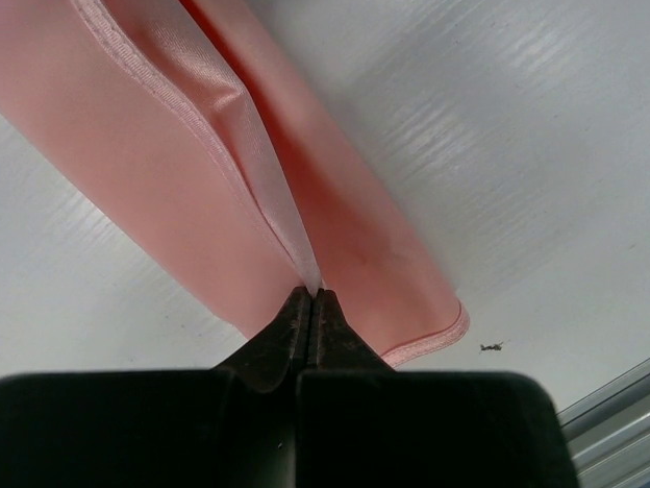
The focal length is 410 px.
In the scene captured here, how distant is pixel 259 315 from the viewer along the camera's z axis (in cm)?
18.3

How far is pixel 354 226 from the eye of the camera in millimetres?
168

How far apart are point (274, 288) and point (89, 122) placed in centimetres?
9.3

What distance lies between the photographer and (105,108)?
14.7cm

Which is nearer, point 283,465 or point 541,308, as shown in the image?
point 283,465

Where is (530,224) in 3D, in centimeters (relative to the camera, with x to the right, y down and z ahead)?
(9.7, -0.9, 19.0)

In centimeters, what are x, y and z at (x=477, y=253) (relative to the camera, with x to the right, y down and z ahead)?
(7.3, 0.5, 19.4)

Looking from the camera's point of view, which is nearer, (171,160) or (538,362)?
(171,160)

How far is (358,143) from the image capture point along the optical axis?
170mm

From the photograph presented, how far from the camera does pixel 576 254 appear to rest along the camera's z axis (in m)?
0.198

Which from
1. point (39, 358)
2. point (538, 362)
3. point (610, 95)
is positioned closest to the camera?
point (610, 95)

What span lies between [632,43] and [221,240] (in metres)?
0.186

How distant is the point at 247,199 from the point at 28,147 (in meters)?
0.090

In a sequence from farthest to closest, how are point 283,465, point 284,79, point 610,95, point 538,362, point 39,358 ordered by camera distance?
1. point 538,362
2. point 39,358
3. point 610,95
4. point 284,79
5. point 283,465

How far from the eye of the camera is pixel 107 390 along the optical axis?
33 millimetres

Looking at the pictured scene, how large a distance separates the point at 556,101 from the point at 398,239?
88mm

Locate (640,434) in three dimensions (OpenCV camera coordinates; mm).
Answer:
(201, 121, 252)

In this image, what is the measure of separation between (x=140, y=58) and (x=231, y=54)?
0.100ft

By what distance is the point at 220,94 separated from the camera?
0.142m

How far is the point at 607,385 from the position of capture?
0.765 ft

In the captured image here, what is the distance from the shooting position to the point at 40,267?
0.586 feet

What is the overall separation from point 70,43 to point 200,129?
5.0 centimetres

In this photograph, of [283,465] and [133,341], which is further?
[133,341]
